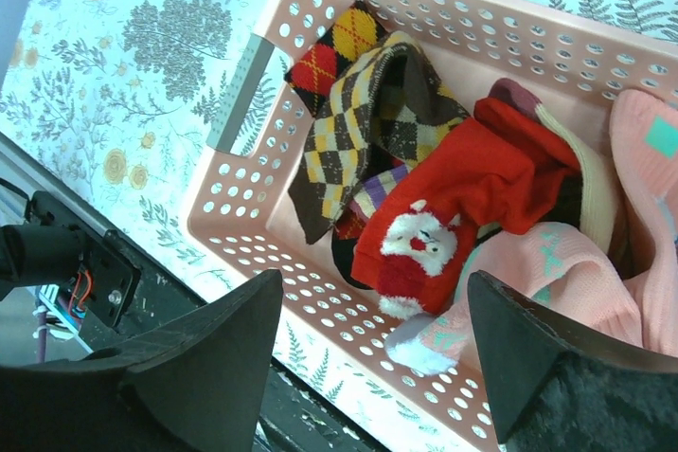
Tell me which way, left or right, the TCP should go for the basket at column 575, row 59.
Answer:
right
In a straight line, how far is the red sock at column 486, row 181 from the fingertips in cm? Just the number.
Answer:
11.6
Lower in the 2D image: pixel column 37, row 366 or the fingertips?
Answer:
pixel column 37, row 366
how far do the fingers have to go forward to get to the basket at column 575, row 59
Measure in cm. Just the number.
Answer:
12.7
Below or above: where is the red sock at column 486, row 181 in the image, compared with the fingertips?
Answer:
above
